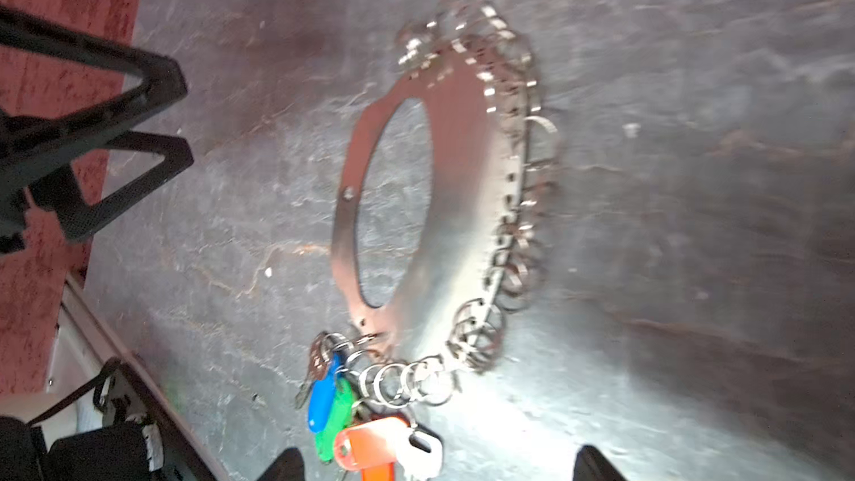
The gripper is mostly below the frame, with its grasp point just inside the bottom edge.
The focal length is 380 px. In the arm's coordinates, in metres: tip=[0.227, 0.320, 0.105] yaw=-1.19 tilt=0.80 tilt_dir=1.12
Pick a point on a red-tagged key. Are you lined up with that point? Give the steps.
Red-tagged key: pixel (367, 444)
Where the gripper would land if lowered vertically: (546, 389)
Error right in the picture ≈ -0.099 m
Error up in the picture ≈ -0.039 m
Picture right, in the arm's axes = (cos(yaw), sin(yaw)) = (cos(-1.19), sin(-1.19)) = (0.372, -0.928)
Picture up, in the arm's axes = (-sin(yaw), cos(yaw)) = (0.928, 0.372)
Move = error right × picture right + error up × picture up = -0.099 × (0.372, -0.928) + (-0.039) × (0.928, 0.372) = (-0.073, 0.077) m
New position = tip + move = (0.227, 0.320) + (-0.073, 0.077) = (0.154, 0.397) m
Length of the move = √((-0.073)² + 0.077²) = 0.106 m
Lined up (within 0.02 m)? 0.106 ≥ 0.02, so no
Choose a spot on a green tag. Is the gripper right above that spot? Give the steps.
Green tag: pixel (340, 419)
Where the gripper would land if lowered vertically: (546, 389)
Error right in the picture ≈ -0.120 m
Error up in the picture ≈ -0.030 m
Picture right, in the arm's axes = (cos(yaw), sin(yaw)) = (cos(-1.19), sin(-1.19)) = (0.372, -0.928)
Picture up, in the arm's axes = (-sin(yaw), cos(yaw)) = (0.928, 0.372)
Move = error right × picture right + error up × picture up = -0.120 × (0.372, -0.928) + (-0.030) × (0.928, 0.372) = (-0.072, 0.100) m
New position = tip + move = (0.227, 0.320) + (-0.072, 0.100) = (0.155, 0.420) m
Length of the move = √((-0.072)² + 0.100²) = 0.123 m
Lined up (within 0.02 m)? 0.123 ≥ 0.02, so no
